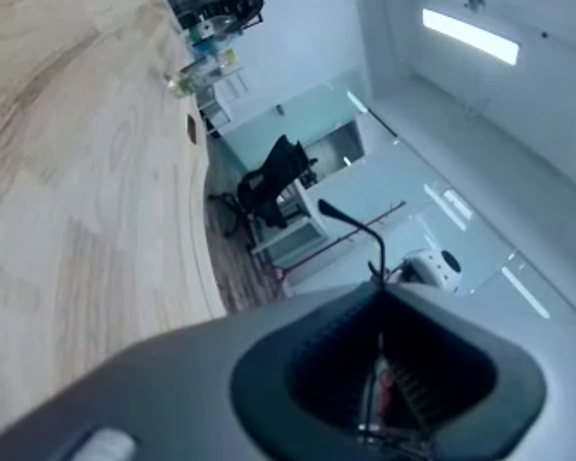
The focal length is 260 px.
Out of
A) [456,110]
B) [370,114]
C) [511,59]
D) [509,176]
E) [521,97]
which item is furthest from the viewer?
[370,114]

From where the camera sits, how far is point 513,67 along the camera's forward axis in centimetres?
172.2

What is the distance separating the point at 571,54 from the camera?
1.001m

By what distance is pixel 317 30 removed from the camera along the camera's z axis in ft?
9.094

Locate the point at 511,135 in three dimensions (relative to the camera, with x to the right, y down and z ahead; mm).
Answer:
(2913, -1137, 2426)

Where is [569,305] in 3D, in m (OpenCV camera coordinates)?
(2.821, 1.074, 1.803)

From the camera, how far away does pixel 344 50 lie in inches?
122.24

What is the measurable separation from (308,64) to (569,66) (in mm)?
3222

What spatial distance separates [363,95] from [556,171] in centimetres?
322.2

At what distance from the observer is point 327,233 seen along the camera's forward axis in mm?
3207

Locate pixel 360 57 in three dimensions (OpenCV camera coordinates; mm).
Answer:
(963, -2583, 3238)

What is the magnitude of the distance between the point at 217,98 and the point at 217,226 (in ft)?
5.068

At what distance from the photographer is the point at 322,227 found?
304.3 cm

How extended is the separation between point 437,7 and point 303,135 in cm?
281.9

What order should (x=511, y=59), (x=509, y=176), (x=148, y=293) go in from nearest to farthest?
(x=148, y=293) < (x=511, y=59) < (x=509, y=176)

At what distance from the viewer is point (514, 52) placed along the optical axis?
1214 millimetres

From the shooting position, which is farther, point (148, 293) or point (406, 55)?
point (406, 55)

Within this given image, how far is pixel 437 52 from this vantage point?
2.701 metres

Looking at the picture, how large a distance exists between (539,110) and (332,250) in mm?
2983

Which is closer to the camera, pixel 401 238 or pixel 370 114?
pixel 401 238

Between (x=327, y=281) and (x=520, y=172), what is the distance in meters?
2.782

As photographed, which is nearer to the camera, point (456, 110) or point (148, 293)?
point (148, 293)

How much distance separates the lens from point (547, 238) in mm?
2044
